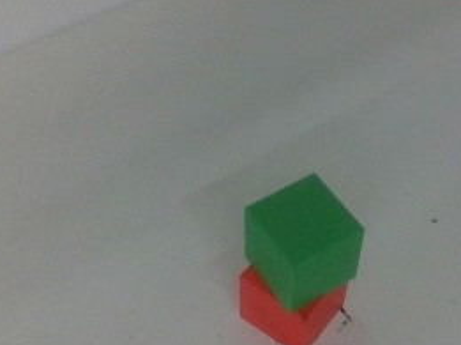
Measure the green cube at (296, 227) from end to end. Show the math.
Physical span ≈ 6.9 cm
Edges: (276, 192), (331, 289)
Apparent span = √((331 − 276)² + (289 − 192)²) = 112 px
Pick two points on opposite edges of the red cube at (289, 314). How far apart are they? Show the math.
Physical span ≈ 5.9 cm
Edges: (240, 305), (329, 322)
Apparent span = √((329 − 240)² + (322 − 305)²) = 91 px
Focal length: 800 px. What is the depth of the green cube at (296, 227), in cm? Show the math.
Depth = focal length × physical span / apparent span = 800 × 6.9 / 112 = 49.3 cm
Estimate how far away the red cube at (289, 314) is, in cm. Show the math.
Depth = focal length × physical span / apparent span = 800 × 5.9 / 91 = 51.9 cm
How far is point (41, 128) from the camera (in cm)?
64.9
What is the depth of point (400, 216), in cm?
59.3
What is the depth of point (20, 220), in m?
0.589
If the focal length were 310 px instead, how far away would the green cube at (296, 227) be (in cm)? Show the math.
Depth = focal length × physical span / apparent span = 310 × 6.9 / 112 = 19.1 cm
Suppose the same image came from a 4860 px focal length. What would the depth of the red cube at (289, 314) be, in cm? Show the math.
Depth = focal length × physical span / apparent span = 4860 × 5.9 / 91 = 315.1 cm
